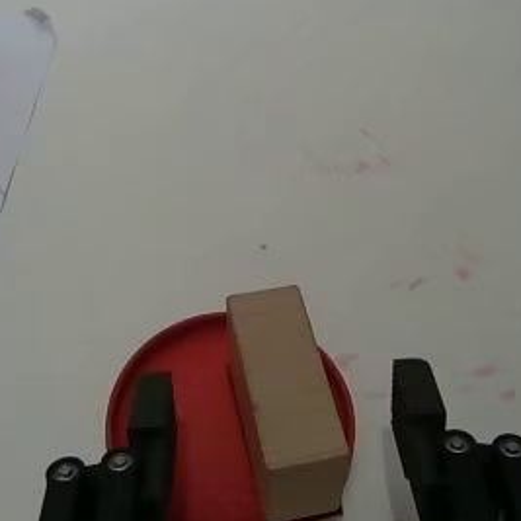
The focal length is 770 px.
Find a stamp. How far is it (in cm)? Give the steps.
Location: (285, 402)
Edge pixels: (265, 292), (314, 516)
Span in the image = sqrt((314 - 265)**2 + (516 - 292)**2) = 229 px
Physical span ~ 5.1 cm
Depth = focal length * physical span / span in the image = 770 * 5.1 / 229 = 17.1 cm
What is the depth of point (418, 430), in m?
0.16
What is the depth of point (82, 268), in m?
0.24
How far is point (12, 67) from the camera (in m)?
0.29
